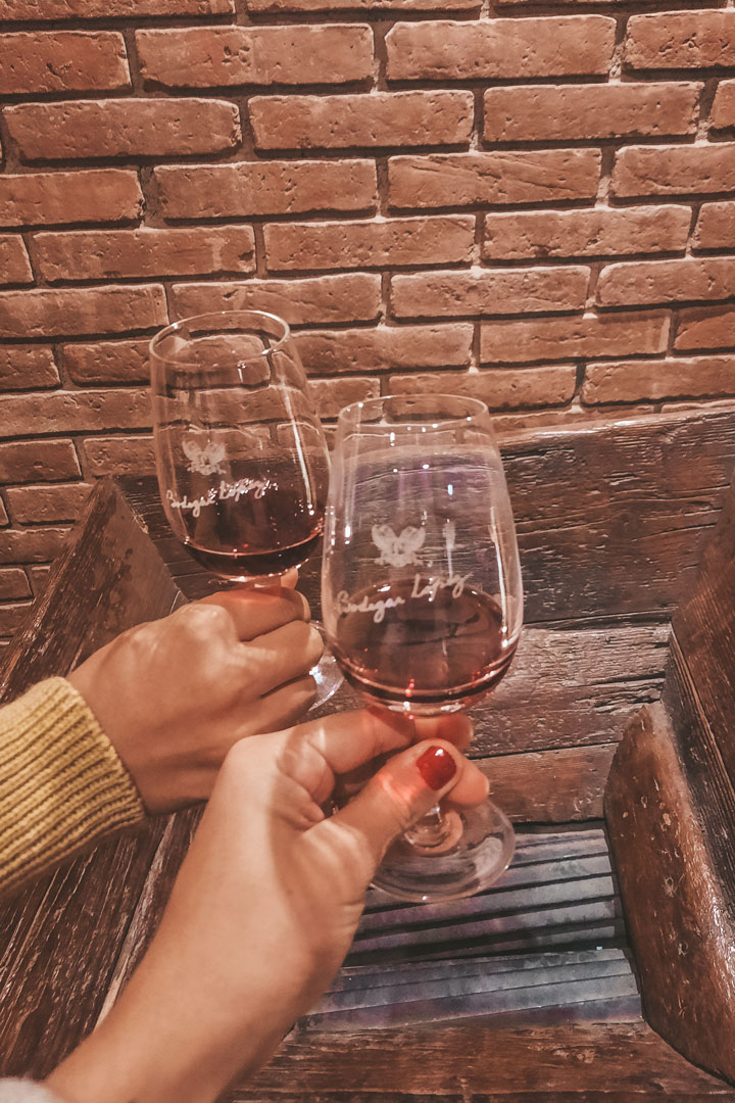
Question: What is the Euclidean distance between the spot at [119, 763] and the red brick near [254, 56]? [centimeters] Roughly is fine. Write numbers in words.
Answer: Sixty-six centimetres

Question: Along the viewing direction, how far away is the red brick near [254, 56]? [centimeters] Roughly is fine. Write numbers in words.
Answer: Eighty-five centimetres

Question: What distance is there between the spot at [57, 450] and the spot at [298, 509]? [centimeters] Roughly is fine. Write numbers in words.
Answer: Sixty-two centimetres

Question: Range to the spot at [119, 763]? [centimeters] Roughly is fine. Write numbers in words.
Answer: Forty-nine centimetres

